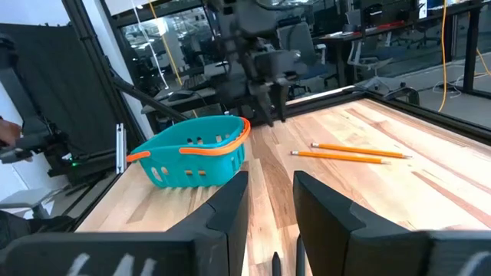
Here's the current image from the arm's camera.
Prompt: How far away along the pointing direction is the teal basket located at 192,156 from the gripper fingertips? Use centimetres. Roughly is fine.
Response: 32 centimetres.

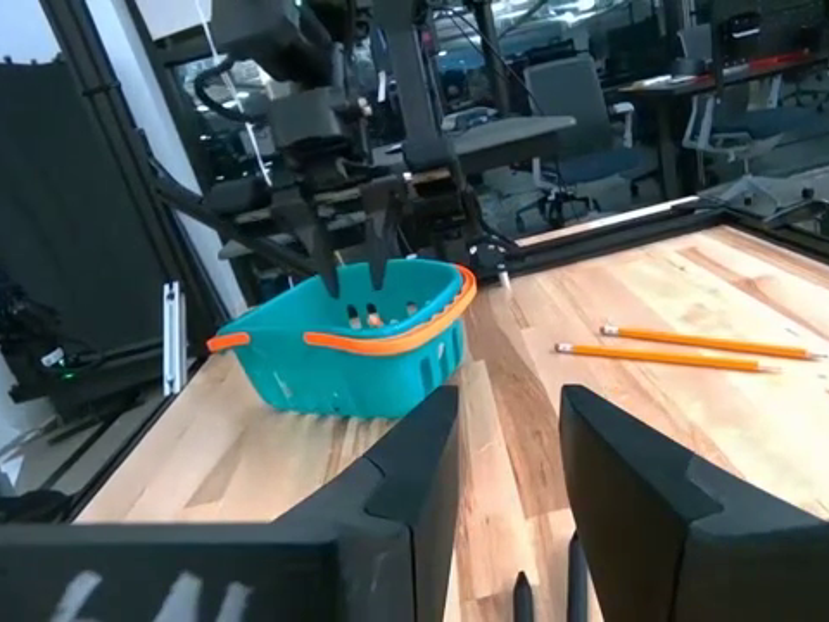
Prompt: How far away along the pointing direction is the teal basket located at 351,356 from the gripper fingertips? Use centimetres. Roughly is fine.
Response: 32 centimetres.

